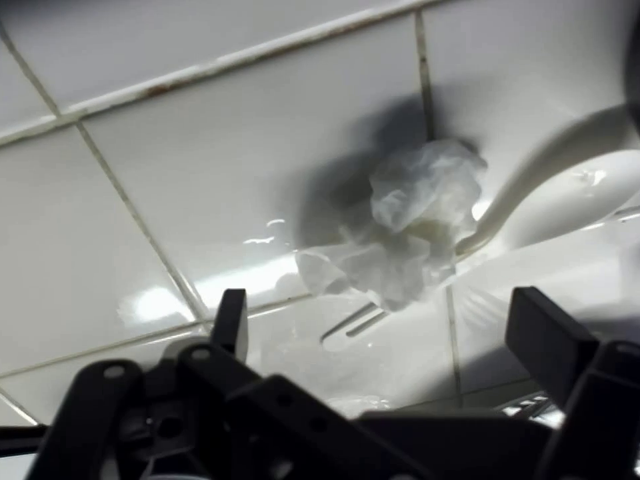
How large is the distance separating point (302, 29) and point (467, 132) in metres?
0.070

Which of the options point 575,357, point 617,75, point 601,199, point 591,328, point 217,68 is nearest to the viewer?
point 575,357

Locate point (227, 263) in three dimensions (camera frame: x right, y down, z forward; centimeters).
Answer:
(-3.8, 1.0, 20.0)

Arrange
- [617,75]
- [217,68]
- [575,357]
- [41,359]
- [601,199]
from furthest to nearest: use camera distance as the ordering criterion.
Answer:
[41,359] → [601,199] → [617,75] → [217,68] → [575,357]

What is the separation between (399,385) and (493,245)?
4.18 inches

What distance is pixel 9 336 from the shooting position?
0.211m

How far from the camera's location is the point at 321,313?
0.227 m

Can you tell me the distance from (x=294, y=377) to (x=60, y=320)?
0.387 feet

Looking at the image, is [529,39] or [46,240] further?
[46,240]

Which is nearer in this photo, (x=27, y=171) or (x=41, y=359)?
(x=27, y=171)

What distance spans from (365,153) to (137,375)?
10.9 cm

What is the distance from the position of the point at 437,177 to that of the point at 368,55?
47 millimetres

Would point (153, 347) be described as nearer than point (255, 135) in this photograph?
No

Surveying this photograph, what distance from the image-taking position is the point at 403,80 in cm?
16.0

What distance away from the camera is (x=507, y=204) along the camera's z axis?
7.75 inches

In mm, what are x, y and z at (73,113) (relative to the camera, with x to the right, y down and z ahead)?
(-78, -40, 151)

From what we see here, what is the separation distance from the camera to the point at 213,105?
6.16 inches

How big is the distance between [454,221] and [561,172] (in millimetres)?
42

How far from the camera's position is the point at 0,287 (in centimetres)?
19.2

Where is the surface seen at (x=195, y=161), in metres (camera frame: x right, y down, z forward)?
(-0.044, -0.028, 0.168)

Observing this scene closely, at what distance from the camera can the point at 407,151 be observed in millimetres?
175

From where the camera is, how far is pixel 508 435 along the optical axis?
0.093 meters

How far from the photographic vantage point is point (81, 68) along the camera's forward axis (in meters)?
0.143
